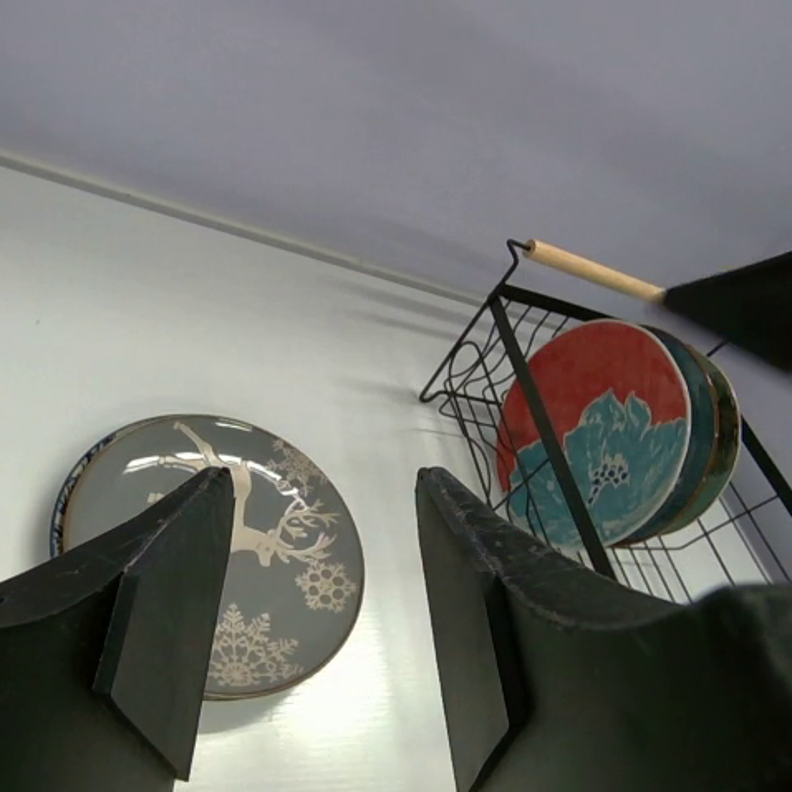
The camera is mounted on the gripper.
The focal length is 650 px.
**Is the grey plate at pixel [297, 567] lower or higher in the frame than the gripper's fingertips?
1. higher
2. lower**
2

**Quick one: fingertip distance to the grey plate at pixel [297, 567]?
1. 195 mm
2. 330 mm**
2

